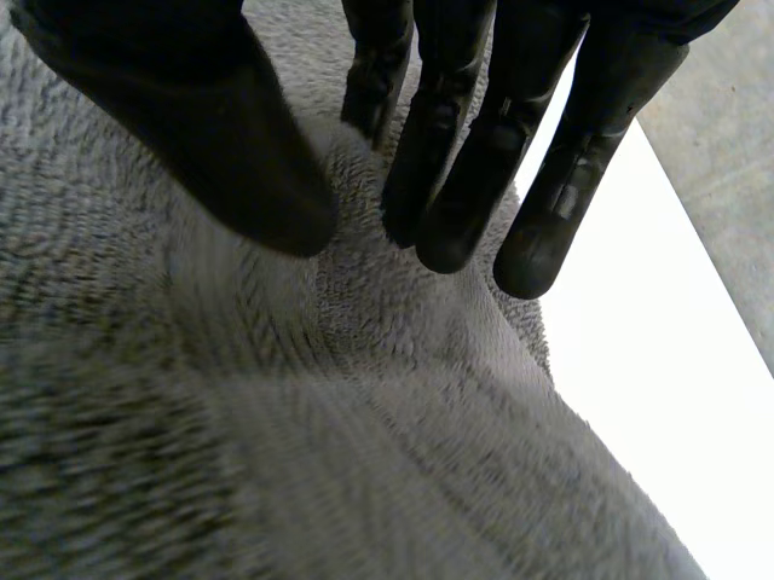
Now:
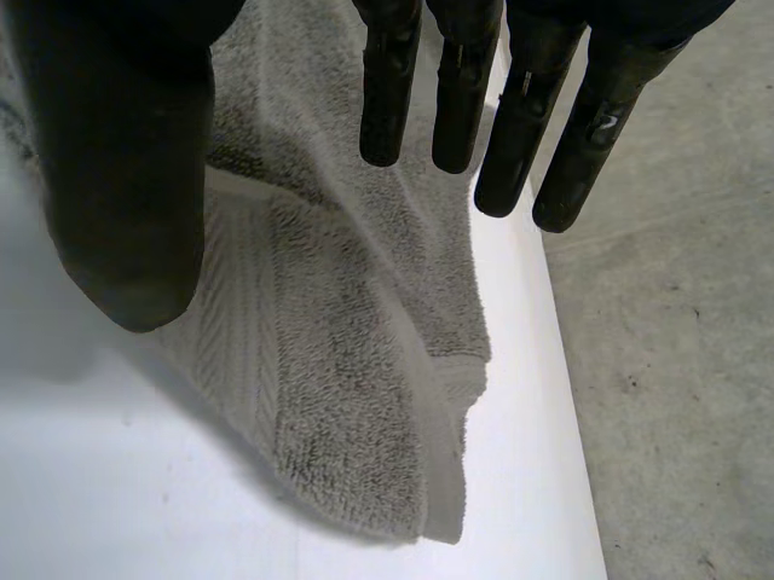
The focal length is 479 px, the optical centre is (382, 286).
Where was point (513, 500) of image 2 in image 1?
out of view
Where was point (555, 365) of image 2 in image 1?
[744, 367]
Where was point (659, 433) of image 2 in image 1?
out of view
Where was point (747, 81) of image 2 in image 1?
out of view
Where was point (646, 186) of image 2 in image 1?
out of view
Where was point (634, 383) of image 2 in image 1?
out of view
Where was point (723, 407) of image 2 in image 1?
out of view
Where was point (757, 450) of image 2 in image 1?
out of view
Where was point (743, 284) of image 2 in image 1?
out of view
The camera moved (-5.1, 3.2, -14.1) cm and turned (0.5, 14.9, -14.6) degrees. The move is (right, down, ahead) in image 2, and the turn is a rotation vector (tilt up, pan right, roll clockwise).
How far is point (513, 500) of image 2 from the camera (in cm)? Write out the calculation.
In image 1: out of view, so can't triangulate
Depth by eye ≈ 36.7 cm
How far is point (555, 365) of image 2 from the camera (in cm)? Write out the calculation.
In image 1: (744, 367)
Lens distortion: small
With the camera's turn undone = (744, 367) rotated by (-0.5, -14.9, 14.6) degrees = (552, 423)
Parallax in y = 423 - 365 = 58 px
Pixels from centre = 423 - 286 = 137 px
Depth = (focal length · move down - pixels from centre · move ahead) / parallax = (479 · 3.2 - 137 · (-14.1)) / 58 = (1532.8 - (-1931.7)) / 58 = 3464.5 / 58 = 59.7 cm
